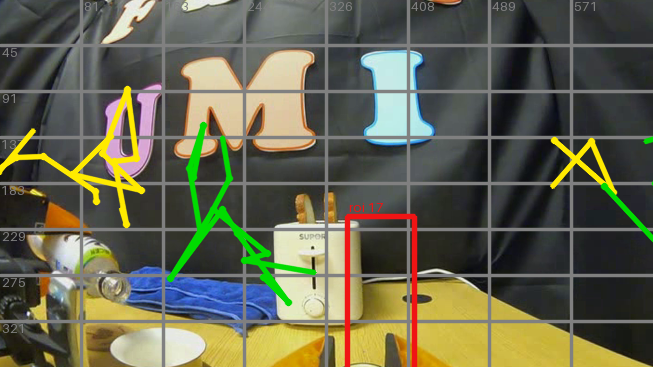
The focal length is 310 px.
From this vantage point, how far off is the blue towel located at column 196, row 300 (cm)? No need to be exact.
43 centimeters
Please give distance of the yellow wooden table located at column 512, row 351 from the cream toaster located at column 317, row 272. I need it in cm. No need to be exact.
29 centimeters
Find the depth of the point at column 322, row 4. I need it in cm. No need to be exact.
81 centimeters
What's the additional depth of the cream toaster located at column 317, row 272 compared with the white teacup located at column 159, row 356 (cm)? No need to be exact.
21 centimeters
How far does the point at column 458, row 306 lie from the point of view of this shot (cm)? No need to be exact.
45 centimeters
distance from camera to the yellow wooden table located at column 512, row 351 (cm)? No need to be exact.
24 centimeters
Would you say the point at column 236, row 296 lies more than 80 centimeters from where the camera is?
no
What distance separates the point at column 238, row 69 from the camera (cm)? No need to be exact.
77 centimeters
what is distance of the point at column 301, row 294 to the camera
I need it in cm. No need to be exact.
41 centimeters
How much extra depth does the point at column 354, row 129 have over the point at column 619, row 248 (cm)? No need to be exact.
36 centimeters
